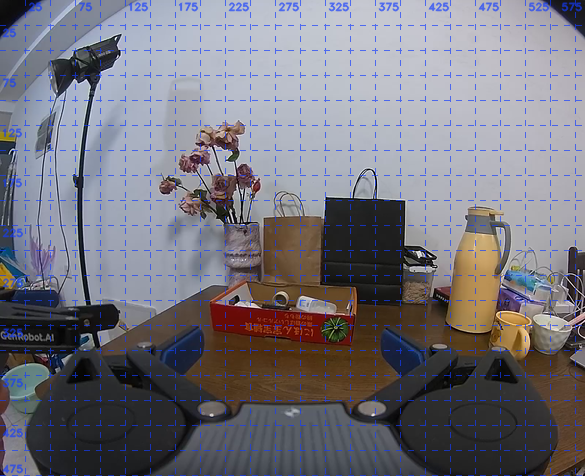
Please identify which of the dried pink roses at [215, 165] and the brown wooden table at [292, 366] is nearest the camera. The brown wooden table
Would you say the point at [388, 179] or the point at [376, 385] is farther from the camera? The point at [388, 179]
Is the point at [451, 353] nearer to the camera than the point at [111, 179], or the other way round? The point at [451, 353]
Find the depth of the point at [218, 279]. 1.056 meters
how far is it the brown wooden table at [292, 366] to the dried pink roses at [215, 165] 0.817 meters
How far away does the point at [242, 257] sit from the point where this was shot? 0.884 meters
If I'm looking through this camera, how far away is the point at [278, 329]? 0.577 meters
